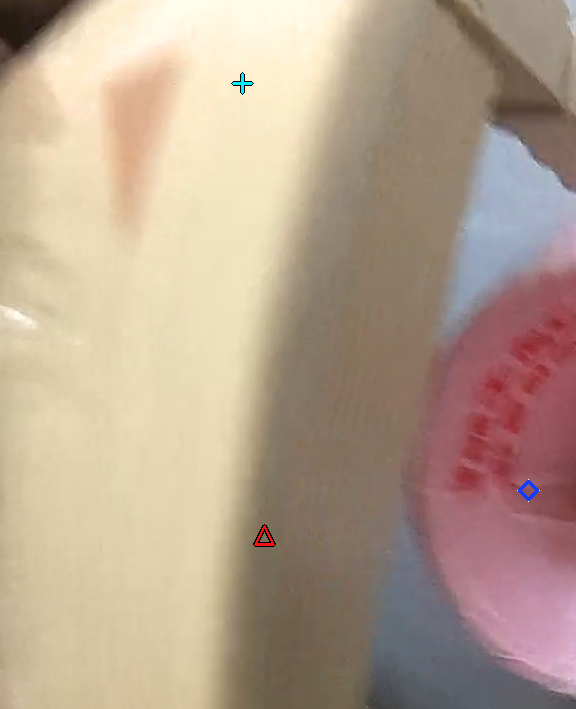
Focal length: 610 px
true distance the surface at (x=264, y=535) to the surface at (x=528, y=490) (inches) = 11.4
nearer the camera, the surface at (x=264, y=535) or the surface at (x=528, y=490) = surface at (x=264, y=535)
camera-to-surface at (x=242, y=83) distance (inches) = 9.2
